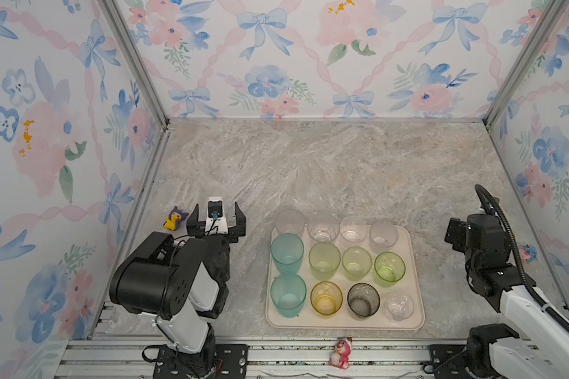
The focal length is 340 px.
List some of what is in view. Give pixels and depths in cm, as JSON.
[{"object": "clear smooth cup", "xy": [321, 229], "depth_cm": 96.1}, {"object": "yellow amber cup", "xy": [327, 297], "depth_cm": 84.0}, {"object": "clear textured cup", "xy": [289, 222], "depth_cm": 94.8}, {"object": "clear cup", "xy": [407, 207], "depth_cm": 102.1}]
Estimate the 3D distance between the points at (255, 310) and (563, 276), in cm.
82.6
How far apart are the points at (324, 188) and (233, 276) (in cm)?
37.0
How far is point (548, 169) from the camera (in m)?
0.990
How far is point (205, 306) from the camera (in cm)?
65.5
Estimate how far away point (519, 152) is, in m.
1.123
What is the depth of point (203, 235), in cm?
81.0
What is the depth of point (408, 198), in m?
1.040
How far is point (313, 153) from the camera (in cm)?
115.4
